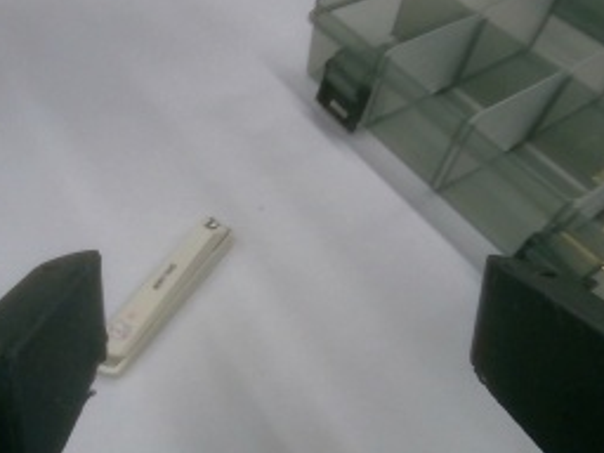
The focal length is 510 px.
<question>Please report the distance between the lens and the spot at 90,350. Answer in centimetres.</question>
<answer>Around 8.5 centimetres.</answer>
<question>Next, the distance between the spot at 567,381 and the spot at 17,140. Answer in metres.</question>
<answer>It's about 0.231 metres.</answer>
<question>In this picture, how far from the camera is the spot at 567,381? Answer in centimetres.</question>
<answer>That's 8.0 centimetres.</answer>
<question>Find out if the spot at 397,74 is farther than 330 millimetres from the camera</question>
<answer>No</answer>
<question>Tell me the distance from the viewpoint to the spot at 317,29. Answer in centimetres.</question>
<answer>The depth is 24.8 centimetres.</answer>
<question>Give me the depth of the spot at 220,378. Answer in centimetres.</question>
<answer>Depth: 17.3 centimetres.</answer>
